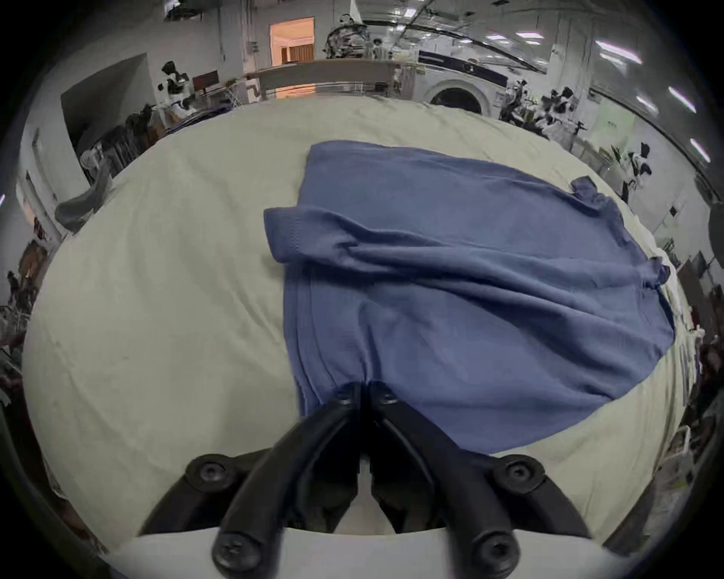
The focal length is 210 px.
The camera is separated from the spot at pixel (x=497, y=146) by 29.9 cm.
As far as I can tell, the spot at pixel (x=437, y=114) is 40.5 cm from the camera.
The range from the camera to the spot at pixel (x=282, y=244) is 12.9 cm.
Going straight from the spot at pixel (x=352, y=261) to the spot at pixel (x=484, y=183) covers 18.9 cm.
In this image, the depth of the spot at pixel (x=352, y=261) is roughly 13.3 cm.
The spot at pixel (x=484, y=183) sits 19.8 cm from the camera.
The spot at pixel (x=355, y=171) has a depth from the camera of 18.7 cm.
